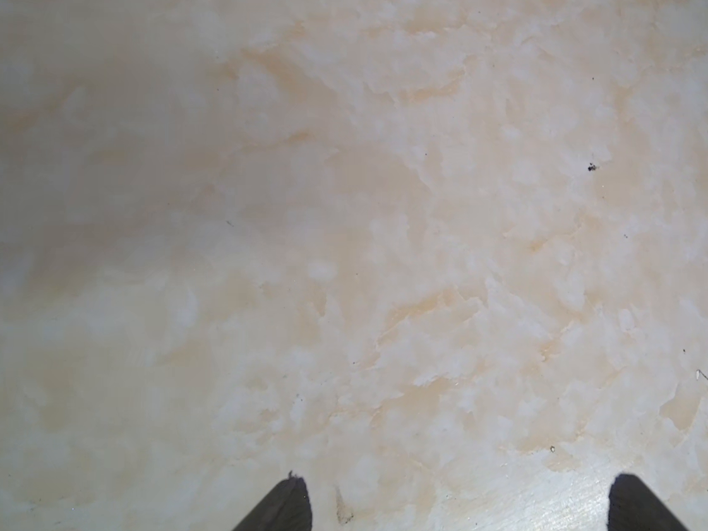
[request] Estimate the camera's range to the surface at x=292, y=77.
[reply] 308mm
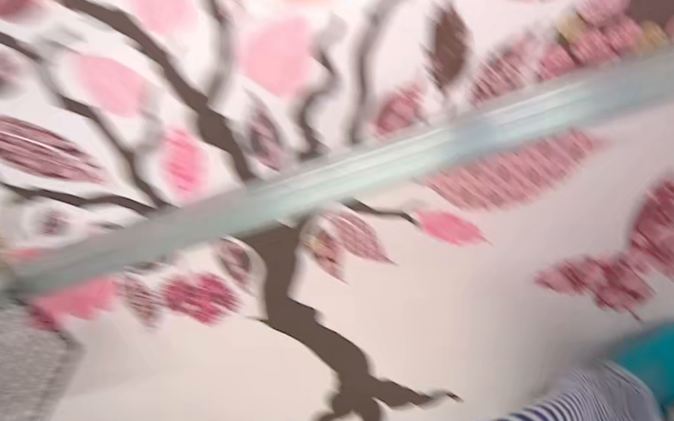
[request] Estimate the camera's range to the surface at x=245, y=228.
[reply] 479mm
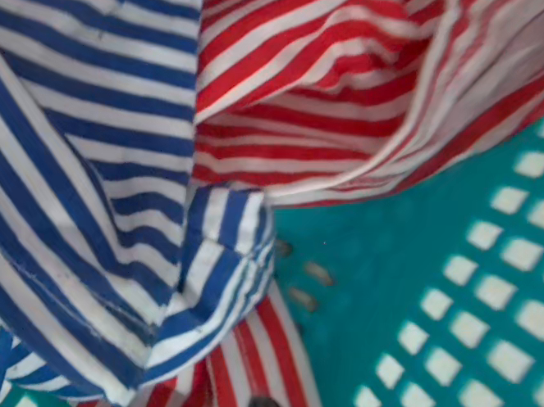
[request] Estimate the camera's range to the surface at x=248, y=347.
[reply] 165mm
